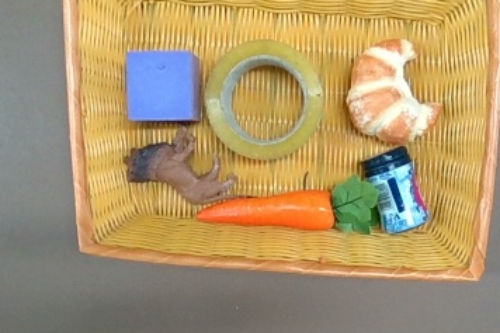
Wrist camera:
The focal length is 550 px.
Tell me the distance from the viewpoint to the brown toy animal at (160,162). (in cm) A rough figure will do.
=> 54 cm
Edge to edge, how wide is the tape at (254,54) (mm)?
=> 110 mm
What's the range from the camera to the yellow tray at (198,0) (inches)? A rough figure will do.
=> 21 in
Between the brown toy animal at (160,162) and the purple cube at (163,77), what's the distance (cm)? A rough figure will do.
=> 8 cm
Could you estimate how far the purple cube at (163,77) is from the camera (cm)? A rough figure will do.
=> 49 cm
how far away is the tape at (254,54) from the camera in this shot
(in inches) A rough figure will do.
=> 20 in
